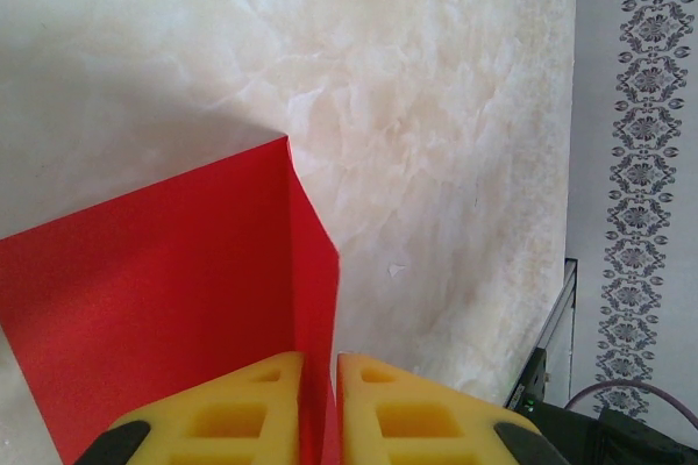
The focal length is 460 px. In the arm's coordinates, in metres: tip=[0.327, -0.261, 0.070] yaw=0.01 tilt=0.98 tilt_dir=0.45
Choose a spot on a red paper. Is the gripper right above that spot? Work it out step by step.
Red paper: pixel (171, 285)
Where the gripper would land: (163, 320)
Error right in the image ≈ 0.003 m
Error up in the image ≈ 0.010 m
Image right, in the arm's axes = (cos(yaw), sin(yaw)) = (cos(0.01), sin(0.01)) = (1.000, 0.010)
Image up, in the arm's axes = (-sin(yaw), cos(yaw)) = (-0.010, 1.000)
Move = error right · image right + error up · image up = 0.003 · (1.000, 0.010) + 0.010 · (-0.010, 1.000) = (0.003, 0.010) m
New position = tip + move = (0.327, -0.261) + (0.003, 0.010) = (0.330, -0.251) m
Distance to move = √(0.003² + 0.010²) = 0.010 m
Lined up (within 0.02 m)? 0.010 < 0.02, so yes
